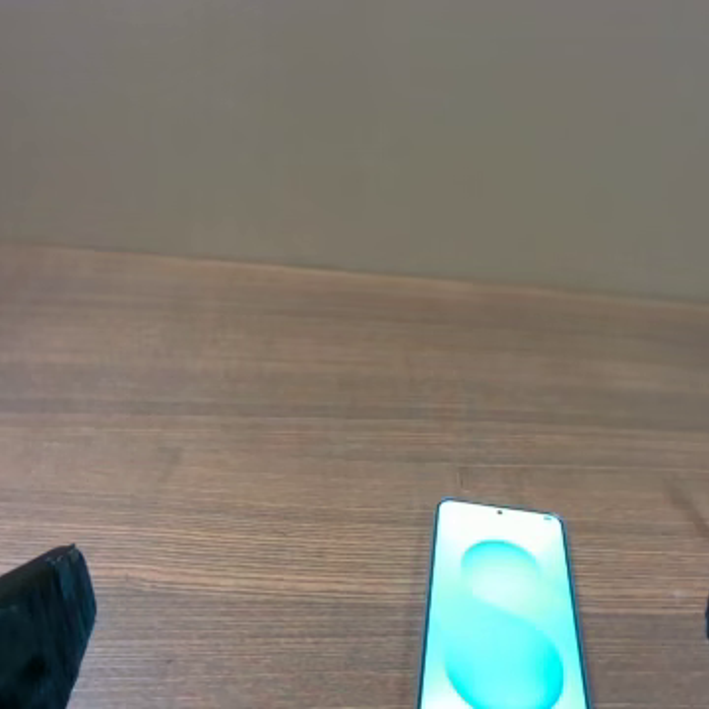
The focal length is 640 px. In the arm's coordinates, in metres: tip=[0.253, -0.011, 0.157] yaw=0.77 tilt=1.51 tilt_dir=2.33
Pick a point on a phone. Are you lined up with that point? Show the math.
Phone: at (503, 656)
Spot straight below the gripper: below the picture
Error right in the picture ≈ 0.060 m
Error up in the picture ≈ 0.106 m
Picture right, in the arm's axes = (cos(yaw), sin(yaw)) = (cos(0.77), sin(0.77)) = (0.718, 0.696)
Picture up, in the arm's axes = (-sin(yaw), cos(yaw)) = (-0.696, 0.718)
Move = error right · picture right + error up · picture up = 0.060 · (0.718, 0.696) + 0.106 · (-0.696, 0.718) = (-0.031, 0.118) m
Target = tip + move = (0.253, -0.011) + (-0.031, 0.118) = (0.222, 0.107) m
Distance to move = √((-0.031)² + 0.118²) = 0.122 m
Lined up (within 0.02 m)? 0.122 ≥ 0.02, so no
